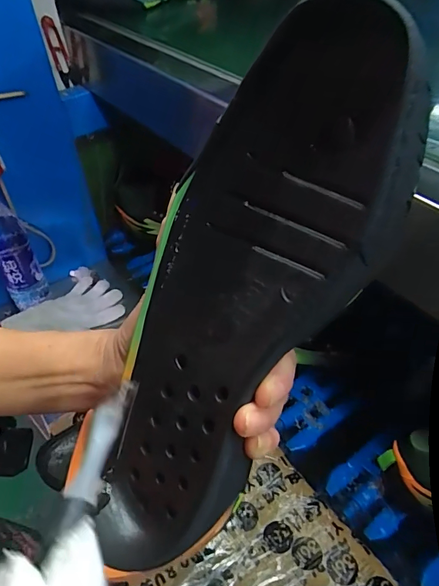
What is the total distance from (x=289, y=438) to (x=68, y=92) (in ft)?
2.006

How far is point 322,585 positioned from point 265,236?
0.421 meters

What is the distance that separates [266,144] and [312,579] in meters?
0.455

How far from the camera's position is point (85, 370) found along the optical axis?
258mm

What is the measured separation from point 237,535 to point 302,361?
10.22 inches

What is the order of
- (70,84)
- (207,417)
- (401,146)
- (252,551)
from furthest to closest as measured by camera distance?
(70,84), (252,551), (207,417), (401,146)

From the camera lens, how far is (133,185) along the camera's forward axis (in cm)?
81.3

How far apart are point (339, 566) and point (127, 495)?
339 mm

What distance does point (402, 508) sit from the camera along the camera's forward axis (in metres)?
0.516

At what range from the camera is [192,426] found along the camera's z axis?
21.3 cm

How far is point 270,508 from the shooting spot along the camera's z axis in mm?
492

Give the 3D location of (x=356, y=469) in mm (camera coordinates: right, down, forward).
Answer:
(188, 243, 561)

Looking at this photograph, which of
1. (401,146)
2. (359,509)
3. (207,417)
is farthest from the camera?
(359,509)

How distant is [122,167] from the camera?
787 millimetres

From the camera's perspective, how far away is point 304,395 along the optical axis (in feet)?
2.083

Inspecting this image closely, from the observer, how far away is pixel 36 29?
583 mm

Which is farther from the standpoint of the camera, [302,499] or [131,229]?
[131,229]

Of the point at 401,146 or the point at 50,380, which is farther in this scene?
the point at 50,380

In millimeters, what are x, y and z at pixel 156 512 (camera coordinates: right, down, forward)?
(-35, 121, 221)

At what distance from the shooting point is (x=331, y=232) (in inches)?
7.17

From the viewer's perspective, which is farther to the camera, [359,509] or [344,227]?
[359,509]

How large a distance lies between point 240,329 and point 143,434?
0.086 meters

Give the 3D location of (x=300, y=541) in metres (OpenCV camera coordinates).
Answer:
(0.093, 0.286, 0.464)
